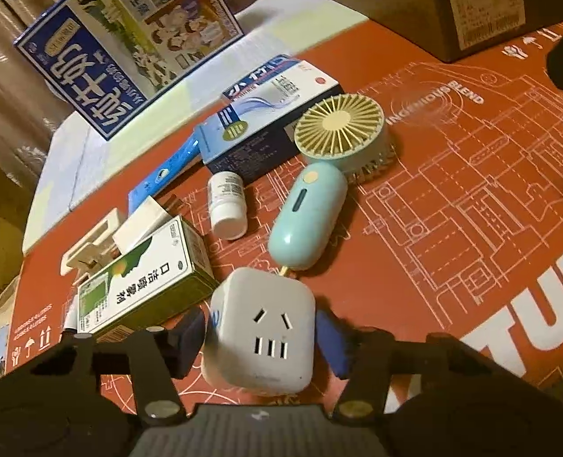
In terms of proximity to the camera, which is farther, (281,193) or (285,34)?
(285,34)

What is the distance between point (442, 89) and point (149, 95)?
0.401 metres

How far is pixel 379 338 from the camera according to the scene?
9.5 cm

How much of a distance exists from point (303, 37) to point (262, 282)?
35.7 centimetres

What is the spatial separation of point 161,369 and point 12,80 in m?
1.749

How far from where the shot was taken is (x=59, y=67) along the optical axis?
341 mm

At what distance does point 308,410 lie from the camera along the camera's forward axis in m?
0.060

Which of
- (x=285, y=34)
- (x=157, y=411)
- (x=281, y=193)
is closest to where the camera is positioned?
(x=157, y=411)

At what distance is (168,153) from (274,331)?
275 millimetres

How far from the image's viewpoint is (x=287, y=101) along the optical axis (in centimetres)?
23.5

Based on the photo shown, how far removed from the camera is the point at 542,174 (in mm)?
159

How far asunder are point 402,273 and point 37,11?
161.0 cm

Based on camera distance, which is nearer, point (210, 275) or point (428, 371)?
point (428, 371)

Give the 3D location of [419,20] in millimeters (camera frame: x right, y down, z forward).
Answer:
(130, -191, 243)

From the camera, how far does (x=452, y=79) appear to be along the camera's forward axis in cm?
23.5

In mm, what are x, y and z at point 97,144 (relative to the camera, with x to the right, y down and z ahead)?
(-294, -138, 465)

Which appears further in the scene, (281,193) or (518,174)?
(281,193)

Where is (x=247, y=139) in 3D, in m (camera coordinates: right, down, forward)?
(-0.024, -0.064, 0.233)

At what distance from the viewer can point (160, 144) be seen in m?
0.370

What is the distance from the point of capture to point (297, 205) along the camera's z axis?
0.605 feet

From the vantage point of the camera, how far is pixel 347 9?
1.255 feet

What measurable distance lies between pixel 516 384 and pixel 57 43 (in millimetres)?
525

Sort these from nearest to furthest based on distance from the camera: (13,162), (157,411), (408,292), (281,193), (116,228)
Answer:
(157,411) < (408,292) < (281,193) < (116,228) < (13,162)
